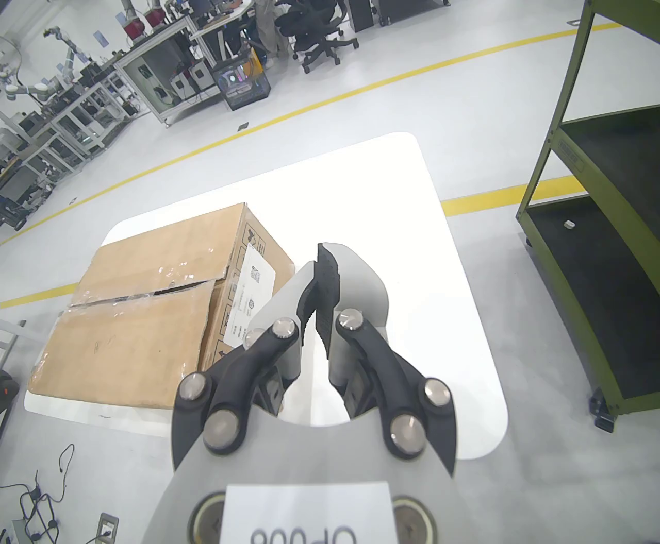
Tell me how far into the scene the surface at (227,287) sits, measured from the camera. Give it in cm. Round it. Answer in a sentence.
In camera coordinates, the surface at (227,287) has a depth of 28 centimeters.

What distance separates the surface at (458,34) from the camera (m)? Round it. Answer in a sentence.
In camera coordinates, the surface at (458,34) has a depth of 2.02 meters.

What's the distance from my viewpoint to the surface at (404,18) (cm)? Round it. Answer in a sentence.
Looking through the camera, the surface at (404,18) is about 264 centimeters away.

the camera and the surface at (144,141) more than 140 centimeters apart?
Yes

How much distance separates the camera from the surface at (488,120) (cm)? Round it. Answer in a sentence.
The surface at (488,120) lies at roughly 135 centimeters from the camera.

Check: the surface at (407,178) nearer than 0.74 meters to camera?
Yes

